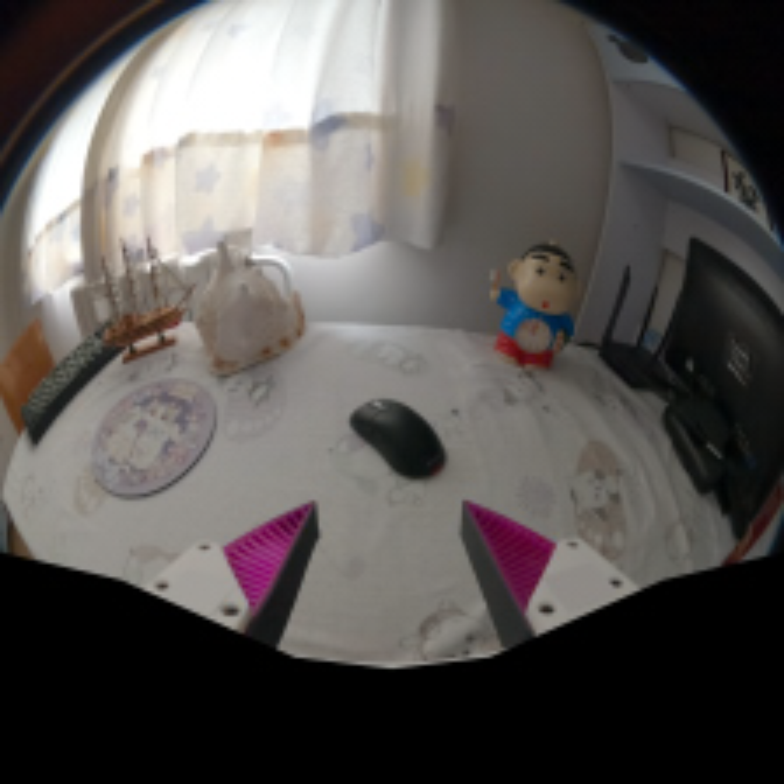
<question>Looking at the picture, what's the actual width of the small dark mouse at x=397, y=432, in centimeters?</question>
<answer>5.9 centimeters</answer>
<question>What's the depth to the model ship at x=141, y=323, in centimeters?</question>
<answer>40.6 centimeters</answer>
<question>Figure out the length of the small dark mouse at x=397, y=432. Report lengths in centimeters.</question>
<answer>11.2 centimeters</answer>
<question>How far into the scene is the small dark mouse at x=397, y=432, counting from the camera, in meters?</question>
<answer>0.336 meters</answer>
